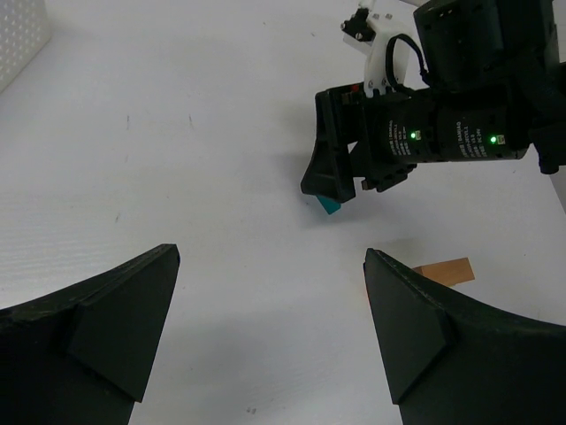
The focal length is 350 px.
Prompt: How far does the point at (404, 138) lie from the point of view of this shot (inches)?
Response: ~11.1 in

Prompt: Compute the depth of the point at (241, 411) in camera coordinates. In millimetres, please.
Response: ~307 mm

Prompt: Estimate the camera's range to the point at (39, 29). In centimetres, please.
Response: ~31.5 cm

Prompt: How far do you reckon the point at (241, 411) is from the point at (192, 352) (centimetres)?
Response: ~6.9 cm

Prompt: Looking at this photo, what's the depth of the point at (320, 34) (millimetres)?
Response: ~529 mm

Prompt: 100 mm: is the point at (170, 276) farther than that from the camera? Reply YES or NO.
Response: YES

